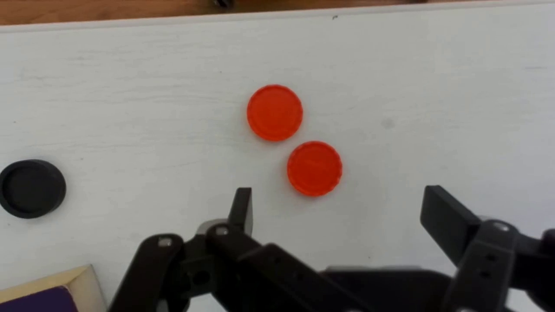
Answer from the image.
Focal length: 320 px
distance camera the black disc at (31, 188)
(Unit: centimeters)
16.9 cm.

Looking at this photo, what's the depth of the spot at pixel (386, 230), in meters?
0.192 m.

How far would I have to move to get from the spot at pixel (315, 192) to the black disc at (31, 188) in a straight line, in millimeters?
153 mm.

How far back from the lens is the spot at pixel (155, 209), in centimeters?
18.0 cm.

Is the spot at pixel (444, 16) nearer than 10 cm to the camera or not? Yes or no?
No.

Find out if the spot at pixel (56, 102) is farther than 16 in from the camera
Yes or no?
No.

